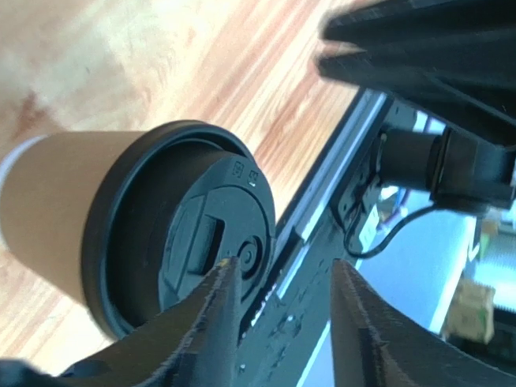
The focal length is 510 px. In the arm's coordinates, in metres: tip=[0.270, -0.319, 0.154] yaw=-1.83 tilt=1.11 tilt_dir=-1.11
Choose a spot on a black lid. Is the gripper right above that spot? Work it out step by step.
Black lid: pixel (180, 216)
Going straight down, the gripper lands at: (187, 246)
Gap right in the image ≈ -0.003 m
Gap up in the image ≈ 0.012 m
Image right, in the arm's axes = (cos(yaw), sin(yaw)) = (cos(-1.83), sin(-1.83)) = (-0.256, -0.967)
Image up, in the arm's axes = (-sin(yaw), cos(yaw)) = (0.967, -0.256)
Move = gap right * image right + gap up * image up = -0.003 * (-0.256, -0.967) + 0.012 * (0.967, -0.256) = (0.012, 0.000) m
Target = tip + move = (0.270, -0.319) + (0.012, 0.000) = (0.282, -0.319) m
Length of the move = sqrt(0.012^2 + 0.000^2) = 0.012 m
Lined up (within 0.02 m)? 0.012 < 0.02, so yes
